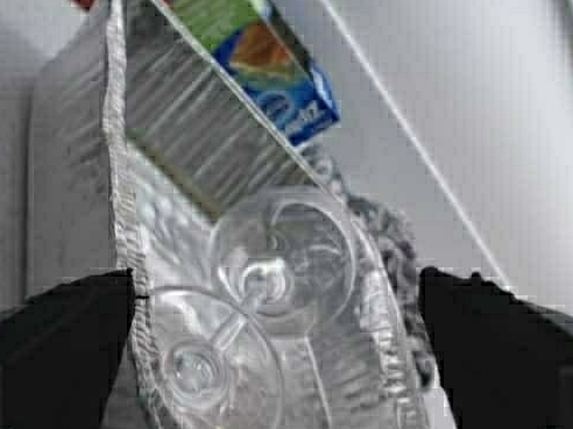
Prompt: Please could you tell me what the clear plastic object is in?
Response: The clear plastic object is in a shiny, silver-coloured container.

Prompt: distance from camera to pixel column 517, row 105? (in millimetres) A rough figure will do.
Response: Approximately 845mm.

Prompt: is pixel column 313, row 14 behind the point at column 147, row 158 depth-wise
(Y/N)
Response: Y

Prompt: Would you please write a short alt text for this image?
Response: A wrist-camera view of a clear plastic object with round ends in a shiny silver container, between two dark gripper fingers.

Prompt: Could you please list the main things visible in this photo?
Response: Silvery container, clear plastic item with round ends, green and blue package, grey fuzzy material, black gripper fingers

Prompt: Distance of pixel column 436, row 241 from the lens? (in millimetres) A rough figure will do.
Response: 986mm from the camera.

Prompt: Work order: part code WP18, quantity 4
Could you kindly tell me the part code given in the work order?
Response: WP18

